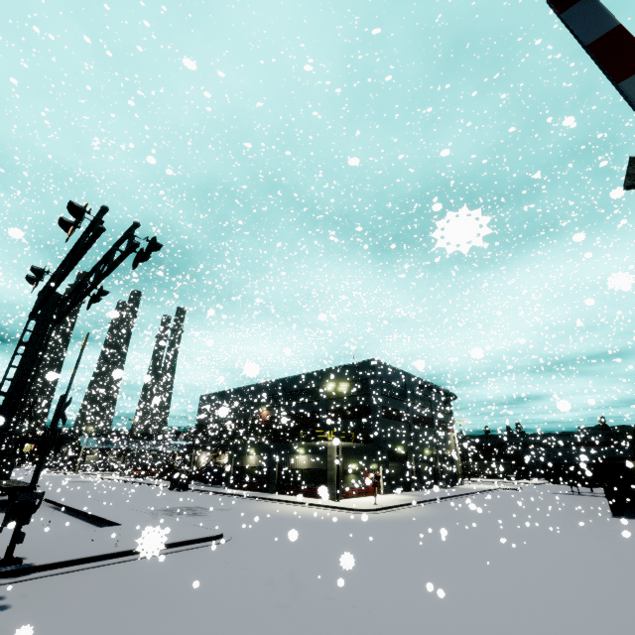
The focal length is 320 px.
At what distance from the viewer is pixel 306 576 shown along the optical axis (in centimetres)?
1009

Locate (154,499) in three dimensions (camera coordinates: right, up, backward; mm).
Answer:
(-14827, -16540, -28844)

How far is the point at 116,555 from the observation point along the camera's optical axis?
11.4 meters

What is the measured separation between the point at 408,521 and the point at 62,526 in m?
20.3

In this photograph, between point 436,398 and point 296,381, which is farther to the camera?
point 436,398

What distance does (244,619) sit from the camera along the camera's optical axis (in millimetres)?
7312

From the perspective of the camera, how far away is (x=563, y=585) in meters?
9.68

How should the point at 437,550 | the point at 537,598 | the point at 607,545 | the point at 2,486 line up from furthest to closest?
the point at 2,486 > the point at 607,545 > the point at 437,550 > the point at 537,598

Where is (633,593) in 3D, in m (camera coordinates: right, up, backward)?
(9.13, -7.98, -9.17)

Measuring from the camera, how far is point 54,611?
7.55m

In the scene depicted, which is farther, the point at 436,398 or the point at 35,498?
the point at 436,398

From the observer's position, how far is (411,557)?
1241 cm

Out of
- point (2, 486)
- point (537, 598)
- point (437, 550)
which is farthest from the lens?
point (2, 486)

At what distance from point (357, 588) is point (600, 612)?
608 cm

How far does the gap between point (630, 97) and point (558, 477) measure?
53.8m

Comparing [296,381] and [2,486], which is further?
[296,381]

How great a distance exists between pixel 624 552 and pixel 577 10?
19.9 meters

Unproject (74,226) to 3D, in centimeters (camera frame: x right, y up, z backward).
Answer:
(-581, 217, -760)

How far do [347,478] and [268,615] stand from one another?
24718mm

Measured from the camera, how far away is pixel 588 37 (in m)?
2.89

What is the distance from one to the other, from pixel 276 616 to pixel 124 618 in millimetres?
3458

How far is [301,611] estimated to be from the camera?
25.4 feet

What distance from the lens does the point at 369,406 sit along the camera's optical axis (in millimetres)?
38094
